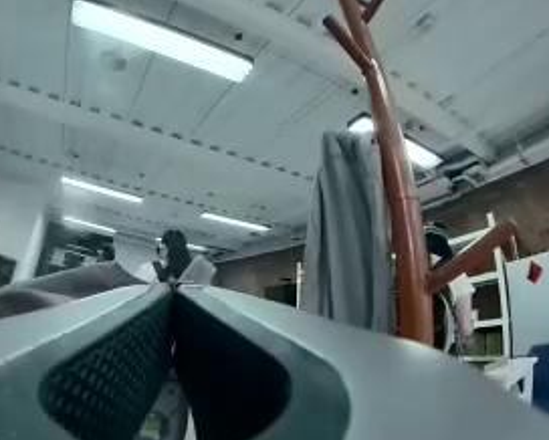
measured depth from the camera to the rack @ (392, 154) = 35 cm
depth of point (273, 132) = 313 cm
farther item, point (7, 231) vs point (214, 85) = point (7, 231)
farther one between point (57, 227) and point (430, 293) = point (57, 227)
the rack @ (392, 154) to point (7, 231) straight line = 561 cm
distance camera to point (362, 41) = 39 cm
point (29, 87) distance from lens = 224 cm
